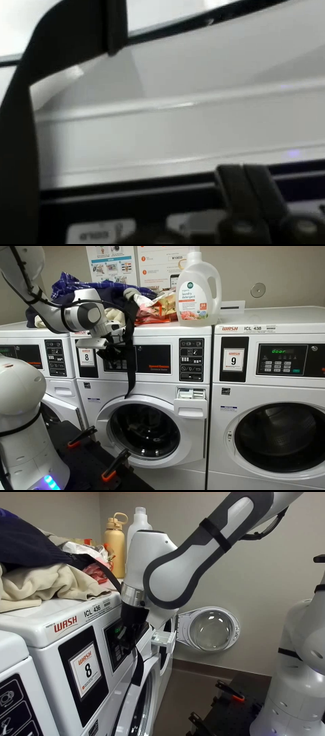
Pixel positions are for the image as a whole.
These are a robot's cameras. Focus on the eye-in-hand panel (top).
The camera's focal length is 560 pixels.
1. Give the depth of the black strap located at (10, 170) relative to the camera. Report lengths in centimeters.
That's 20.7 centimeters.
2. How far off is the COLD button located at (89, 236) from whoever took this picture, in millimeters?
About 187 millimeters from the camera.
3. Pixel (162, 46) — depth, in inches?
Close to 12.2 inches.
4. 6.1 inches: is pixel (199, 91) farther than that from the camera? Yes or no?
Yes
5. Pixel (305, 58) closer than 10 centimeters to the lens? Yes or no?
No
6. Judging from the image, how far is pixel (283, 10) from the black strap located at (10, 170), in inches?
Estimated: 7.6 inches.
